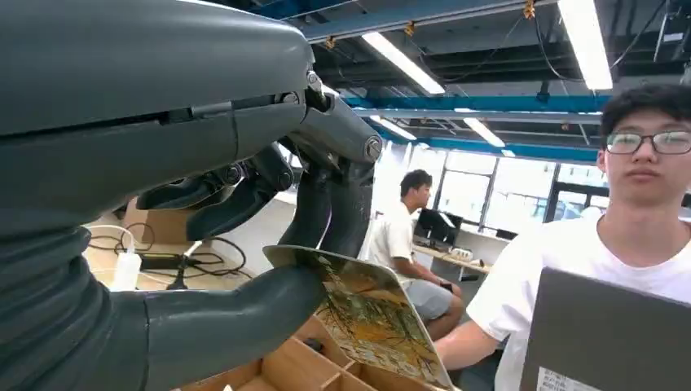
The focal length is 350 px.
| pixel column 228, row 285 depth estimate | 32.0 inches |
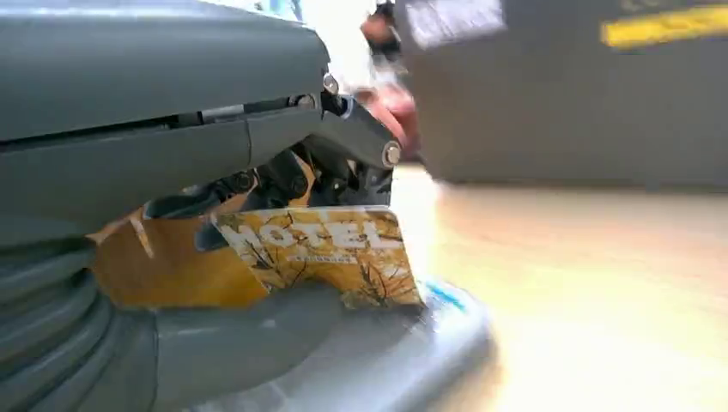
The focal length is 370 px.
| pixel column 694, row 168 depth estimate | 9.5 inches |
